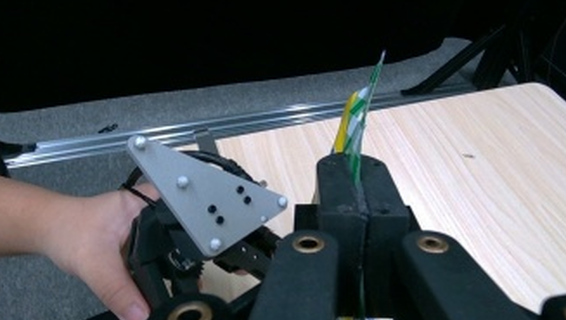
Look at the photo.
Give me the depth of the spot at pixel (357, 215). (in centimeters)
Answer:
Approximately 8 centimeters.
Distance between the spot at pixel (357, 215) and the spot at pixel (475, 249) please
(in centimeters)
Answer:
approx 35 centimeters
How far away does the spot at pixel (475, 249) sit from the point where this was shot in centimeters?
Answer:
Somewhere near 37 centimeters.
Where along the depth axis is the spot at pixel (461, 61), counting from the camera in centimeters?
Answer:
Roughly 135 centimeters from the viewpoint.
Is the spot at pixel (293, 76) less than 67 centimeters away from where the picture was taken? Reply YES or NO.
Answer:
NO
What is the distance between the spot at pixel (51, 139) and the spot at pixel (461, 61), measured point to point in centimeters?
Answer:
Best guess: 147 centimeters.
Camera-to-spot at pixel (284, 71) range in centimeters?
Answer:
136 centimeters from the camera.
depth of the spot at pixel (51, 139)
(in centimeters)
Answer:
Somewhere near 131 centimeters.
